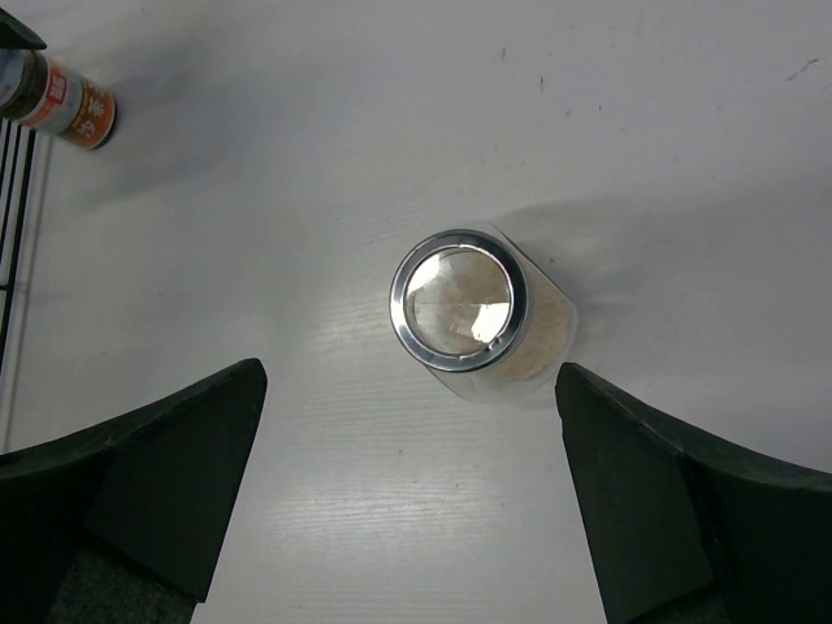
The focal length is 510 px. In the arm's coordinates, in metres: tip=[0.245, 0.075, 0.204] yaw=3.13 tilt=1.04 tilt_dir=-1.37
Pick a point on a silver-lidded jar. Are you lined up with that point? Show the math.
Silver-lidded jar: pixel (477, 312)
Where the gripper would land if lowered vertically: (488, 374)
Error right in the picture ≈ -0.002 m
Error up in the picture ≈ 0.028 m
Picture right, in the arm's axes = (cos(yaw), sin(yaw)) = (cos(3.13), sin(3.13)) = (-1.000, 0.012)
Picture up, in the arm's axes = (-sin(yaw), cos(yaw)) = (-0.012, -1.000)
Move = error right × picture right + error up × picture up = -0.002 × (-1.000, 0.012) + 0.028 × (-0.012, -1.000) = (0.002, -0.028) m
New position = tip + move = (0.245, 0.075) + (0.002, -0.028) = (0.247, 0.047) m
Distance to move = √(0.002² + (-0.028)²) = 0.028 m
Lined up (within 0.02 m)? 0.028 ≥ 0.02, so no
